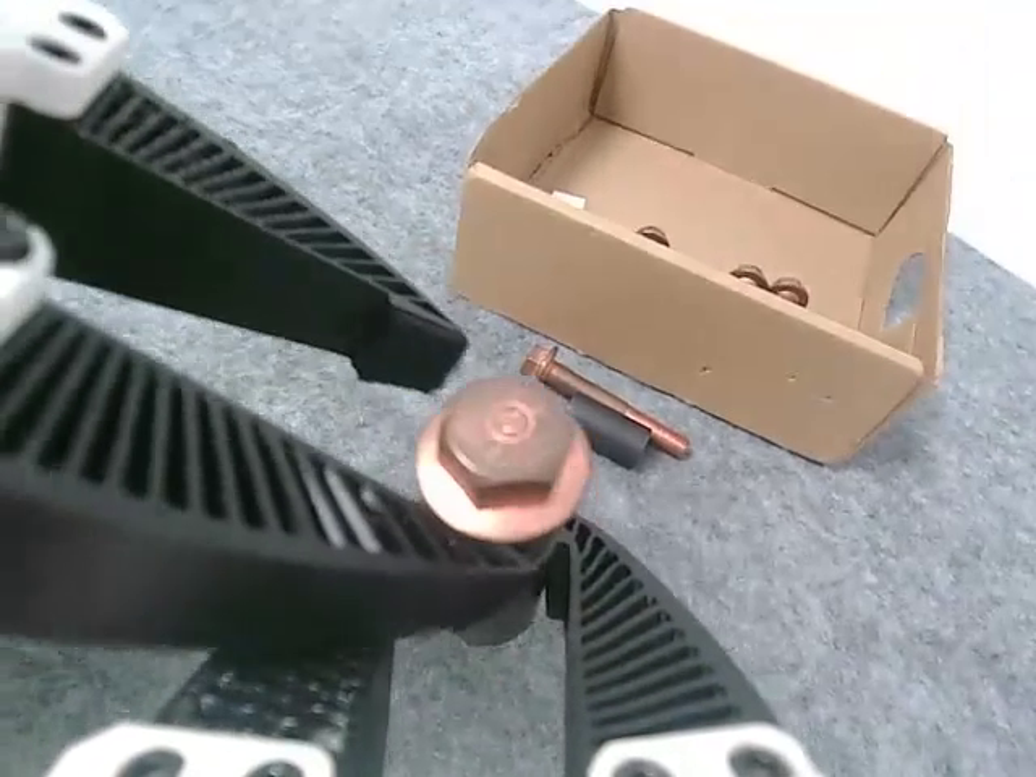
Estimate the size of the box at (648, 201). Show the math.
Physical span: about 20.0 cm
Edge pixels: (485, 135), (941, 322)
Apparent span = sqrt((941 - 485)^2 + (322 - 135)^2) = 493 px
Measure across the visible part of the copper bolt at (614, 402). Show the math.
Physical span: about 7.6 cm
Edge pixels: (529, 355), (690, 445)
Apparent span = sqrt((690 - 529)^2 + (445 - 355)^2) = 184 px
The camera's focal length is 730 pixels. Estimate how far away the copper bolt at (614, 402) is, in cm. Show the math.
Distance = focal length * physical span / apparent span = 730 * 7.6 / 184 = 30.2 cm
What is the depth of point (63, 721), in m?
0.20
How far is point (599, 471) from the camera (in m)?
0.29
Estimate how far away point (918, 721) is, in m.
0.25
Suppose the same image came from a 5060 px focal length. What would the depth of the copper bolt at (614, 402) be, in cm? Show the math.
Distance = focal length * physical span / apparent span = 5060 * 7.6 / 184 = 209.0 cm
